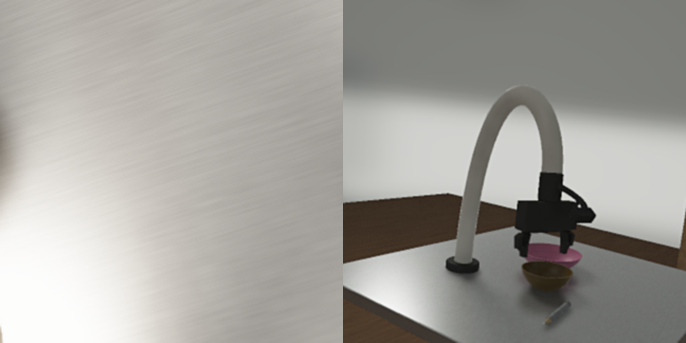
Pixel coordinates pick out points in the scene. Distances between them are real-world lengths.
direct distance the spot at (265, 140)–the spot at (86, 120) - 61 millimeters
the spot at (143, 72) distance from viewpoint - 246 millimeters
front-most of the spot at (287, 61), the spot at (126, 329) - the spot at (287, 61)
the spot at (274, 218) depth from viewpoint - 287 millimeters
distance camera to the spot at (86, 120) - 254 millimeters
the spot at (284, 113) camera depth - 261 millimeters
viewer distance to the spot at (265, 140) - 267 millimeters
